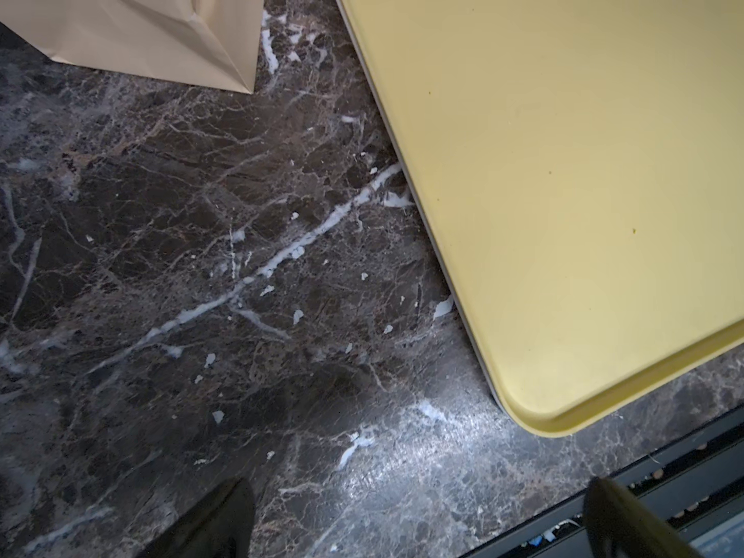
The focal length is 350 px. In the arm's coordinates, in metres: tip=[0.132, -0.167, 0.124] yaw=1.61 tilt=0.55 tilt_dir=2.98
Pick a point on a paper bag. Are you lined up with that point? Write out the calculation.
Paper bag: pixel (191, 41)
Where the gripper would land: (396, 402)
Gap right in the image: about -0.106 m
Gap up in the image: about 0.179 m
Image right, in the arm's axes = (cos(yaw), sin(yaw)) = (cos(1.61), sin(1.61)) = (-0.039, 0.999)
Image up, in the arm's axes = (-sin(yaw), cos(yaw)) = (-0.999, -0.039)
Move = gap right * image right + gap up * image up = -0.106 * (-0.039, 0.999) + 0.179 * (-0.999, -0.039) = (-0.175, -0.113) m
Goal = tip + move = (0.132, -0.167) + (-0.175, -0.113) = (-0.043, -0.280) m
Length of the move = sqrt((-0.175)^2 + (-0.113)^2) = 0.208 m
Lined up (within 0.02 m)? 0.208 >= 0.02, so no
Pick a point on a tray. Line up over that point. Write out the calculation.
Tray: pixel (639, 197)
Where the gripper would land: (396, 402)
Gap right in the image: about 0.156 m
Gap up in the image: about 0.119 m
Image right, in the arm's axes = (cos(yaw), sin(yaw)) = (cos(1.61), sin(1.61)) = (-0.039, 0.999)
Image up, in the arm's axes = (-sin(yaw), cos(yaw)) = (-0.999, -0.039)
Move = gap right * image right + gap up * image up = 0.156 * (-0.039, 0.999) + 0.119 * (-0.999, -0.039) = (-0.125, 0.151) m
Goal = tip + move = (0.132, -0.167) + (-0.125, 0.151) = (0.007, -0.016) m
Length of the move = sqrt((-0.125)^2 + 0.151^2) = 0.196 m
Lined up before the move (within 0.02 m)? 0.196 >= 0.02, so no
